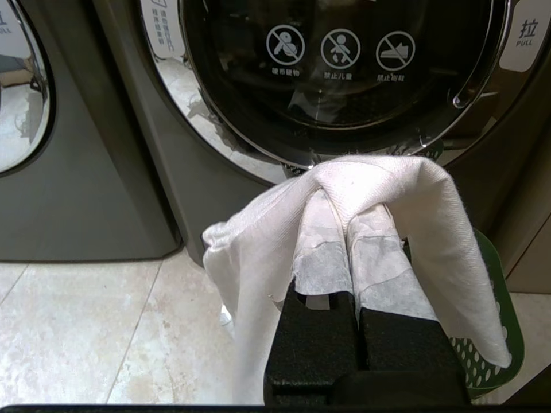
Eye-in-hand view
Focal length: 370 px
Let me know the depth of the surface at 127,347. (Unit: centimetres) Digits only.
81.8
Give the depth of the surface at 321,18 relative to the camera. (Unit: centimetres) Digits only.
47.6
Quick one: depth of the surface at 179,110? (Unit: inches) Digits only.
23.6
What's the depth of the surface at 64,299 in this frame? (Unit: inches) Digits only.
36.0
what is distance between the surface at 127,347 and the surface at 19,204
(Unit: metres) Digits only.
0.371
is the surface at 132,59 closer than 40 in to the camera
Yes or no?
Yes.
